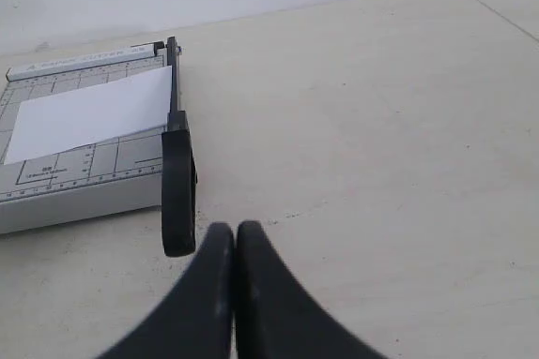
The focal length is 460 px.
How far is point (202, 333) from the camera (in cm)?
7.0
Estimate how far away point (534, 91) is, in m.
0.435
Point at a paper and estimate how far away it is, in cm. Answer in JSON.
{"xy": [88, 112], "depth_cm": 44.0}
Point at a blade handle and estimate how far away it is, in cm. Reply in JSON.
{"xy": [177, 190], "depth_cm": 28.2}
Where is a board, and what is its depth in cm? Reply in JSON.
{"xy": [51, 198], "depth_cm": 35.2}
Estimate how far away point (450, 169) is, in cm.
36.9
